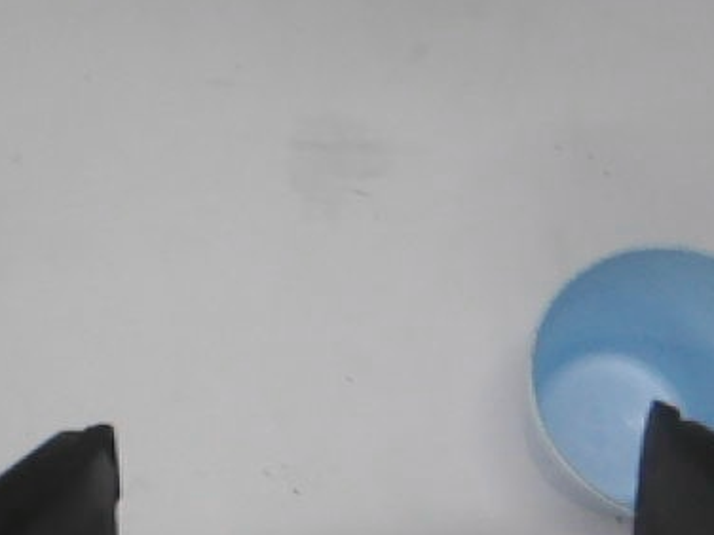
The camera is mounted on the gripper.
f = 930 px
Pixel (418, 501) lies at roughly 31.9 cm from the camera.
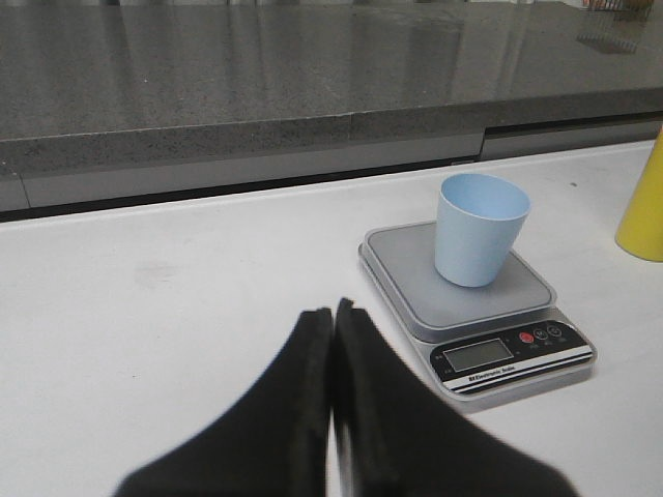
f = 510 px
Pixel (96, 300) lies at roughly 47.1 cm from the camera.
